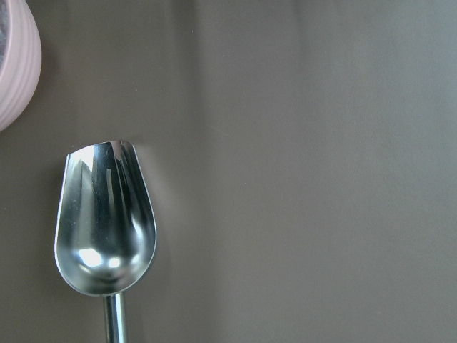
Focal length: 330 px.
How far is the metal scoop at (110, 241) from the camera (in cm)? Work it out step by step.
True span ≈ 9.7 cm
Endpoints: (56, 235), (155, 246)
Apparent span = √((155 − 56)² + (246 − 235)²) = 100 px
Distance = focal length × true span ÷ apparent span = 330 × 9.7 ÷ 100 = 32.0 cm
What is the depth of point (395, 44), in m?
0.328
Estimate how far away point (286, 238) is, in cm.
33.0
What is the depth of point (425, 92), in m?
0.324
